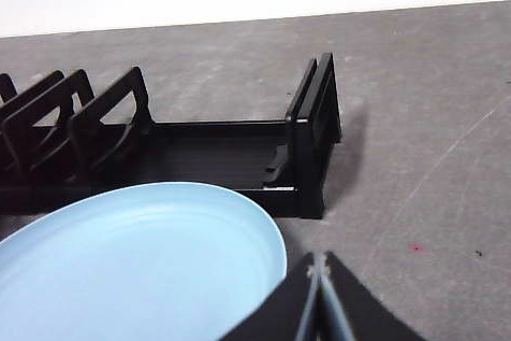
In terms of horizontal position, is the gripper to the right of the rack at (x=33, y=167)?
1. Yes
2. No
1. Yes
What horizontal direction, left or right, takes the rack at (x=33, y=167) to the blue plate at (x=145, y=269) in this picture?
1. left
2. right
2. right
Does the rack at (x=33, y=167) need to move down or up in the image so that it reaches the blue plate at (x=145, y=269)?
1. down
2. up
1. down
